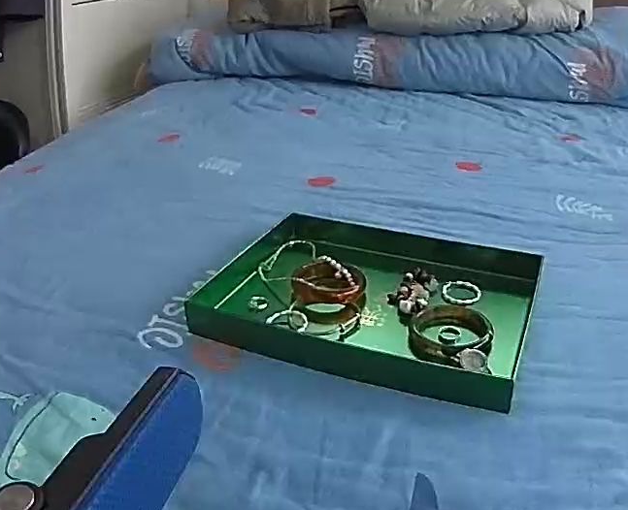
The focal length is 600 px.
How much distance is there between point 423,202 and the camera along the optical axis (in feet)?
2.664

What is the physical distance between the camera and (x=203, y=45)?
5.098 feet

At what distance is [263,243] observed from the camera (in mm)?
654

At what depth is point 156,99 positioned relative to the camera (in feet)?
4.632

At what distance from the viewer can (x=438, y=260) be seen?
64.1 centimetres

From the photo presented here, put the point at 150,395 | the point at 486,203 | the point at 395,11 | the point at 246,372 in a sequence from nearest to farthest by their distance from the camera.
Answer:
the point at 150,395, the point at 246,372, the point at 486,203, the point at 395,11

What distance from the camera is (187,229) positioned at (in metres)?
0.752

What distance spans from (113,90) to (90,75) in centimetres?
12.9

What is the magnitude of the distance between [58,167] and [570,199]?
0.856 metres

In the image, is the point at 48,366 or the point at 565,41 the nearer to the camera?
the point at 48,366

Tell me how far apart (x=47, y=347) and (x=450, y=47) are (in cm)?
120.1

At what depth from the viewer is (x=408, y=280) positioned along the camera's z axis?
1.995ft

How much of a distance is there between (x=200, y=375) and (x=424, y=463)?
203 mm

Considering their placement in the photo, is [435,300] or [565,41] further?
[565,41]

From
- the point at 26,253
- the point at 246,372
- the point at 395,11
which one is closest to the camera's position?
the point at 246,372

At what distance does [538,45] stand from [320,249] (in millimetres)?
988

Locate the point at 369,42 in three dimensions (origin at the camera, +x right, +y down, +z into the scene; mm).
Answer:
(127, -535, 1441)

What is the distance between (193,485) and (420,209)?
509mm

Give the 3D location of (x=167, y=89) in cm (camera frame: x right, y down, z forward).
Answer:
(-40.1, -42.1, 151.3)

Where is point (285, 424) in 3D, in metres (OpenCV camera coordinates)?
(-0.025, 0.127, 0.442)

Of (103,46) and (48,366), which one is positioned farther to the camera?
(103,46)

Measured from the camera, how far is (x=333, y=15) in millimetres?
1475

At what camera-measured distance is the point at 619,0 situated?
1566 mm
